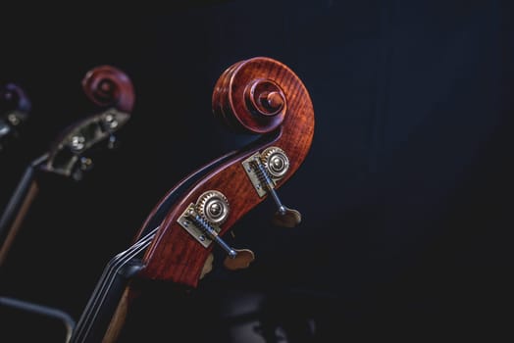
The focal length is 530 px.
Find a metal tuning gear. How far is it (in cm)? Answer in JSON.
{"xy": [268, 181], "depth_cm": 63.6}
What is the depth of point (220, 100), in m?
0.611
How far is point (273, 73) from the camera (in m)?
0.633
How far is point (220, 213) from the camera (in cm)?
61.5
